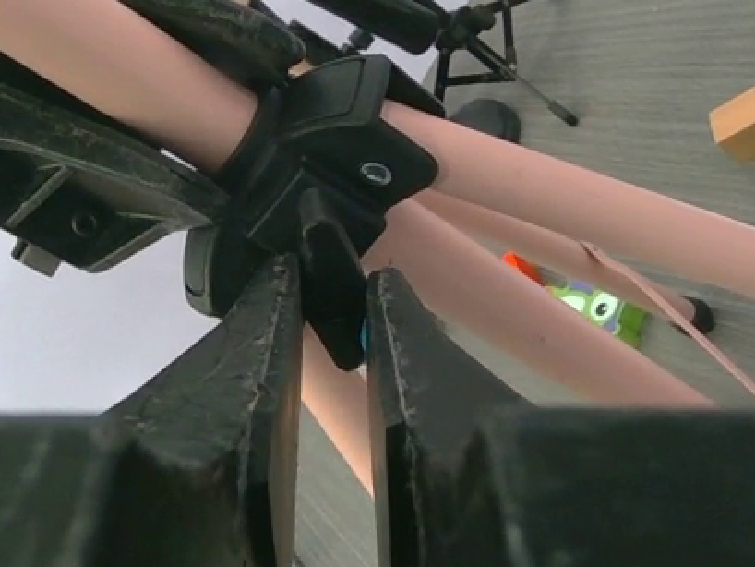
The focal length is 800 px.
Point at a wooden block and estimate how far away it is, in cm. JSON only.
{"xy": [744, 117], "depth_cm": 42.8}
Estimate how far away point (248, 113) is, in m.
0.149
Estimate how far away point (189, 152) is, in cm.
14.7
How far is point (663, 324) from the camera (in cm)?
42.8
